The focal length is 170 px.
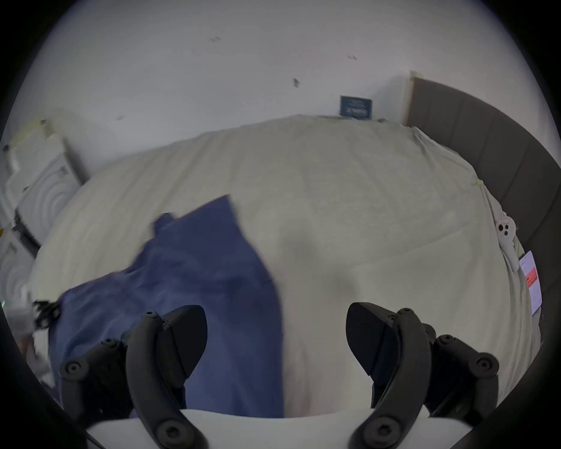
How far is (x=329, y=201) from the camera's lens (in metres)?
0.263

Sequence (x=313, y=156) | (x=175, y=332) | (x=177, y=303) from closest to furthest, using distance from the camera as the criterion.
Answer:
(x=175, y=332), (x=177, y=303), (x=313, y=156)

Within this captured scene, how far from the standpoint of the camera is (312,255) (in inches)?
7.98

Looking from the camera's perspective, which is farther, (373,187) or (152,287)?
(373,187)

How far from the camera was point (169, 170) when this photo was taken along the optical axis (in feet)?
1.315

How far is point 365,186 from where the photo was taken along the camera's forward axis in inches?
11.19

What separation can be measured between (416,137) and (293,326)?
731 millimetres

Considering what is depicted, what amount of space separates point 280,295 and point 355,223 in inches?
5.71

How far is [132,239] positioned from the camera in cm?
23.5

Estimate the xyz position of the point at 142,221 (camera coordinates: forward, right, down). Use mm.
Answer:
(263, -270, -6)

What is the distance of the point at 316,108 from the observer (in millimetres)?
690

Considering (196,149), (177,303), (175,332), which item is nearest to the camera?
(175,332)

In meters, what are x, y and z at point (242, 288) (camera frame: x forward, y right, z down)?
(0.172, -0.041, 0.068)

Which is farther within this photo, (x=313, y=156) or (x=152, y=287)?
(x=313, y=156)

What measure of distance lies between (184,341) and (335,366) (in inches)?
5.39

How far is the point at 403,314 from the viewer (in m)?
0.061

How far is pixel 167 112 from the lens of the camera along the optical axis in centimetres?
60.3

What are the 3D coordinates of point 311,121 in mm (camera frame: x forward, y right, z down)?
(580, 122, -400)

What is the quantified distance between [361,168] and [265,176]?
0.662ft

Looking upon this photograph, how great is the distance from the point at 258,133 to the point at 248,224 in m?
0.415

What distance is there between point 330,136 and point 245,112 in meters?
0.467

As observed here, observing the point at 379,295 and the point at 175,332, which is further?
the point at 379,295

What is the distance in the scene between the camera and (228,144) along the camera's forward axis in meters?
0.473
